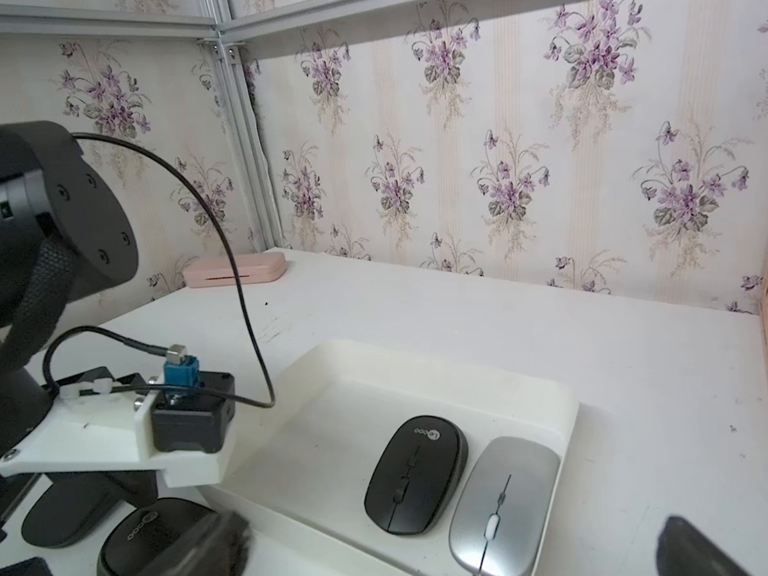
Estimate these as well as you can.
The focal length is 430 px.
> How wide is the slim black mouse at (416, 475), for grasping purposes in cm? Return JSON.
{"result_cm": 5.9}
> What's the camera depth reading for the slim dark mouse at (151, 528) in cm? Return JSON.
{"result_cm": 30.0}
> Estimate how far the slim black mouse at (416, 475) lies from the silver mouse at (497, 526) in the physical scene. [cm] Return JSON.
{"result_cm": 6.6}
